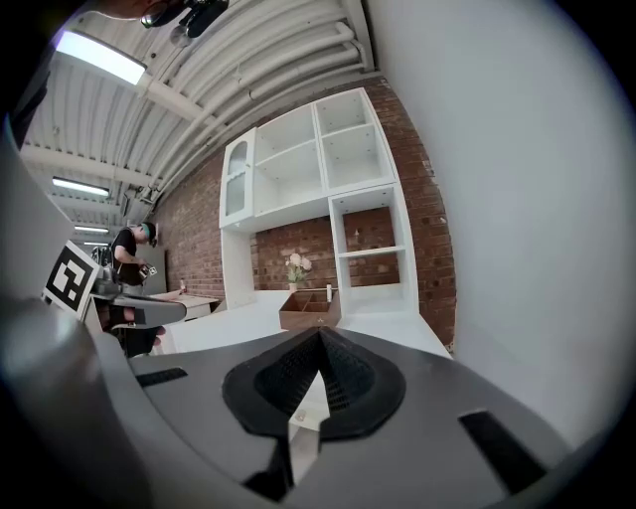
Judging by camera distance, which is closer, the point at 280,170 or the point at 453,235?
the point at 453,235

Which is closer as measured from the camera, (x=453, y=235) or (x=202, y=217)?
(x=453, y=235)

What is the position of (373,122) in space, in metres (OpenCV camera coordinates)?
(0.255, -0.614, 0.555)

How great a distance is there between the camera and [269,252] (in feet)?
3.56

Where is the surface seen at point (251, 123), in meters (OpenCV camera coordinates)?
(-0.743, -1.428, 1.274)

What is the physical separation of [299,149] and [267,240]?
2.171ft

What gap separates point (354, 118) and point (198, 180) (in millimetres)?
2025

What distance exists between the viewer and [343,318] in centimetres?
55.0

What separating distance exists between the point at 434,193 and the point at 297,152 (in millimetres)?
815

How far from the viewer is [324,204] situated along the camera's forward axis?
69.6 cm

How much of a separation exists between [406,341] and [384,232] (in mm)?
616

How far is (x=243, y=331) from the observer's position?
0.50m

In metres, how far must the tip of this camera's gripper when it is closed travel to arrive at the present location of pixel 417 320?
0.49

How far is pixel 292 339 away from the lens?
0.277ft

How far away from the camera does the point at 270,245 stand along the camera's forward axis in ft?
3.55

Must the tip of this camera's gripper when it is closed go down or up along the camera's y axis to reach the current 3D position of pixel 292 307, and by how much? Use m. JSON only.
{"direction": "down", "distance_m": 0.169}

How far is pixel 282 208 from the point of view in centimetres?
69.2

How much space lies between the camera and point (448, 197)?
2.072ft

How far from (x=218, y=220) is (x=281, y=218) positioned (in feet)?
3.13

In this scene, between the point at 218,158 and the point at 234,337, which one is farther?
the point at 218,158

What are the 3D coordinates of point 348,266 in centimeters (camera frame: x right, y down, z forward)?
(15.6, 7.6, 79.3)

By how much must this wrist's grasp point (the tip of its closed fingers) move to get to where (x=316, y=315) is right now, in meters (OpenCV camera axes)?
(-0.001, 0.149, 0.354)

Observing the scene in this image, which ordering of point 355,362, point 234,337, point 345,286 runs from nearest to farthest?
point 355,362 → point 234,337 → point 345,286

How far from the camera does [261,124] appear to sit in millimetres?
1221

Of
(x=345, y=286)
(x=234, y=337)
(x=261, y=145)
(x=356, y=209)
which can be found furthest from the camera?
(x=261, y=145)

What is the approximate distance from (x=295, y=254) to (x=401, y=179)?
787mm

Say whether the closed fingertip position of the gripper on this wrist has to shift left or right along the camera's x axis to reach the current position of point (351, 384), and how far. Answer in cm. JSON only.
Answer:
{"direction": "right", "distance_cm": 2.5}
